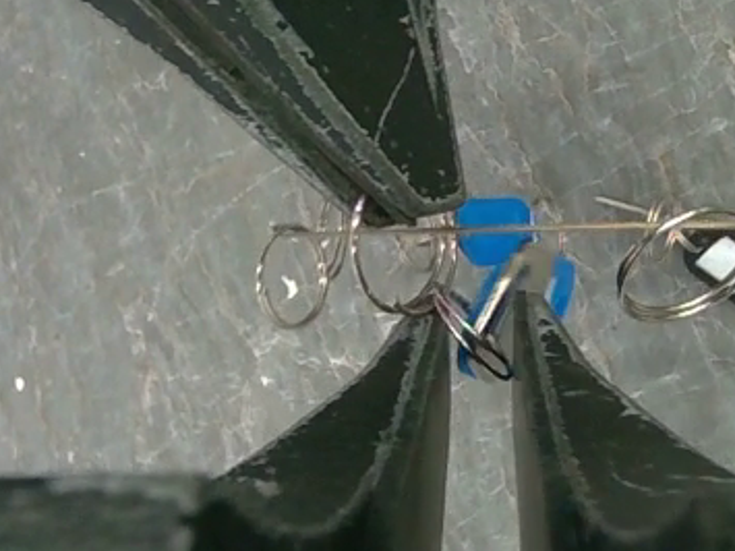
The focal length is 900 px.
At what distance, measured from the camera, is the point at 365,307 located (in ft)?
1.286

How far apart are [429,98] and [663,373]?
0.730ft

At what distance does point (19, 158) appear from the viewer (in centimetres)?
52.3

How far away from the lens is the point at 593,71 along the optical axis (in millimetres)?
325

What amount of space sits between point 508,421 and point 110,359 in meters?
0.228

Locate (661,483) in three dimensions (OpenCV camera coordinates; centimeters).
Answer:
(2.5, 1.8, 7.6)

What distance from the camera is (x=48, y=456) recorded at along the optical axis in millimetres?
521

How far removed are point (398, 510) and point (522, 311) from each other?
71 mm

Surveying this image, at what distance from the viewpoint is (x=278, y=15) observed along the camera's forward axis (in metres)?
0.107

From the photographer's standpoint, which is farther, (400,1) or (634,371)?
(634,371)

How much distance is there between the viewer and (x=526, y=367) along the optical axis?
0.370 ft

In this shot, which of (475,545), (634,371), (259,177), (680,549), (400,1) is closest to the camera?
(680,549)

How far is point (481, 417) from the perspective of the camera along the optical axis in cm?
36.2

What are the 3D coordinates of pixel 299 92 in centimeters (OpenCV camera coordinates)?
(-0.8, -2.3, 11.2)

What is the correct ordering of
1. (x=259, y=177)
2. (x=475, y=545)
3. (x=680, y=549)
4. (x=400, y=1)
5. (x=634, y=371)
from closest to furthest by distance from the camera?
(x=680, y=549) < (x=400, y=1) < (x=634, y=371) < (x=475, y=545) < (x=259, y=177)

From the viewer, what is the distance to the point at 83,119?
49.0cm

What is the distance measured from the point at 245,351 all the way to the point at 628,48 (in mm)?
225

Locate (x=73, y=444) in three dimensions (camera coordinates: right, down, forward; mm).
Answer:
(-153, 88, 508)

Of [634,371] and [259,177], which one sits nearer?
[634,371]

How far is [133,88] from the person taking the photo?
46.8 cm

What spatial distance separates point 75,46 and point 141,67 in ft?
0.172

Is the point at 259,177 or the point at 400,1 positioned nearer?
the point at 400,1
